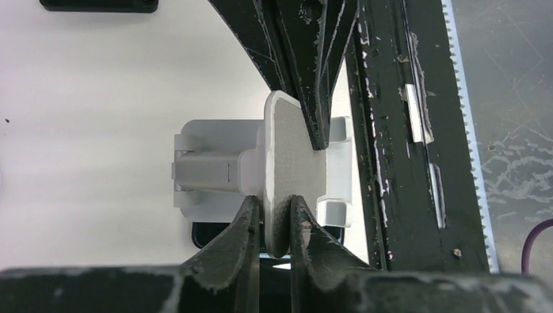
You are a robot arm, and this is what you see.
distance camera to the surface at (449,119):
39 cm
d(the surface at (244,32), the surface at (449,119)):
34 cm
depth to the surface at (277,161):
13 cm
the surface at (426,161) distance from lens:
38 cm
